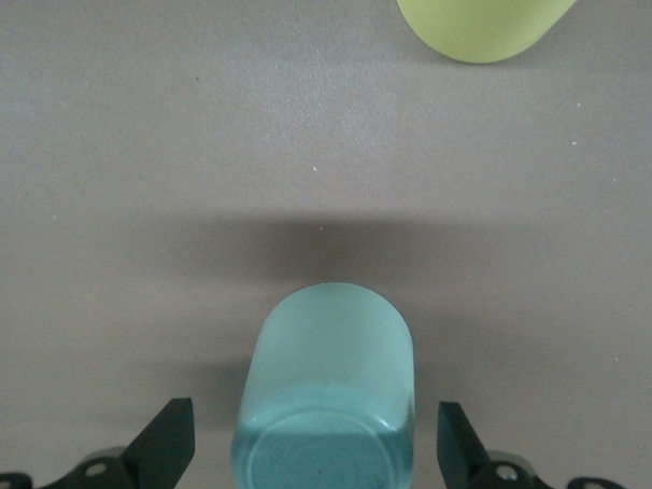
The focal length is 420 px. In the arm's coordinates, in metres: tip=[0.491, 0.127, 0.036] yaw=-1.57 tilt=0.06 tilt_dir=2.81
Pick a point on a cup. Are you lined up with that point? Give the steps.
Cup: pixel (325, 404)
Going straight down, the gripper lands at: (319, 411)
Error right in the image ≈ 0.005 m
Error up in the image ≈ 0.028 m
Image right, in the arm's axes = (cos(yaw), sin(yaw)) = (cos(-1.57), sin(-1.57)) = (0.001, -1.000)
Image up, in the arm's axes = (-sin(yaw), cos(yaw)) = (1.000, 0.001)
Move = error right · image right + error up · image up = 0.005 · (0.001, -1.000) + 0.028 · (1.000, 0.001) = (0.028, -0.005) m
Goal = tip + move = (0.491, 0.127) + (0.028, -0.005) = (0.519, 0.122) m
Length of the move = √(0.028² + (-0.005)²) = 0.028 m
Lined up (within 0.02 m)? 0.028 ≥ 0.02, so no
